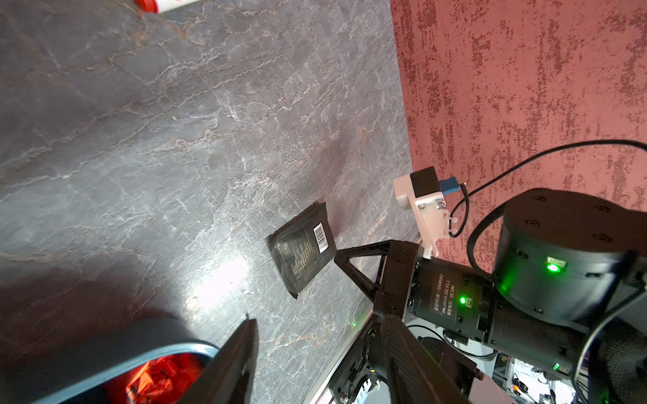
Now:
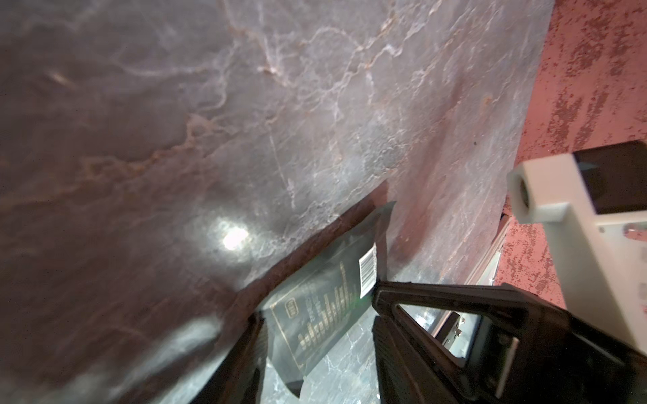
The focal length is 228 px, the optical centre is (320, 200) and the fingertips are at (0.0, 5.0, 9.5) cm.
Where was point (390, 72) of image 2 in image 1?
[287, 117]
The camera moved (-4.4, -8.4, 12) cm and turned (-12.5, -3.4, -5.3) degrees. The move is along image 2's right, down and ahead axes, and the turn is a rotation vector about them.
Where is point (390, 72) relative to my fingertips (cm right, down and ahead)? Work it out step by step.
Match in image 1: (287, 117)
Lens distortion: small
With the camera's turn undone = (287, 117) rotated by (12.5, 3.4, 5.3) degrees = (309, 53)
Shift in x = 309 - 390 = -81 px
Pixels from centre = 309 - 320 = -11 px
Depth = (focal length * move right - pixels from centre * move ahead) / shift = (228 * (-4.4) - (-11) * 12) / (-81) = (-1003.2 - (-132)) / (-81) = -871.2 / (-81) = 10.8 cm
Right of the camera: about 3.3 cm
Down from the camera: about -5.7 cm
From the fingertips = (right, down, depth) - fingertips = (3.3, -5.7, 10.8) - (0.0, 5.0, 9.5) = (3.3, -10.7, 1.3) cm
Would closing now pinch that exact spot? no
